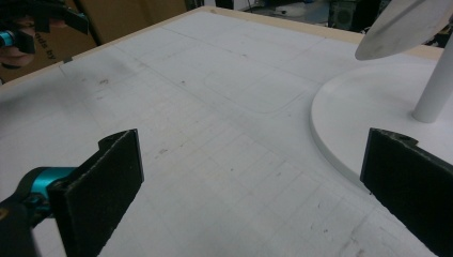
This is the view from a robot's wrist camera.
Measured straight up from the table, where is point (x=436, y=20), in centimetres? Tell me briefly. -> It's 10 cm up.
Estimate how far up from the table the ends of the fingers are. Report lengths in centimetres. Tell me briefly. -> The drop is 10 cm.
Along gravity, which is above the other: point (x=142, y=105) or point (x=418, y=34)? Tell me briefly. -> It's point (x=418, y=34).
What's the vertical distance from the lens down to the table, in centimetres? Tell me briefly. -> The camera is at 18 cm.
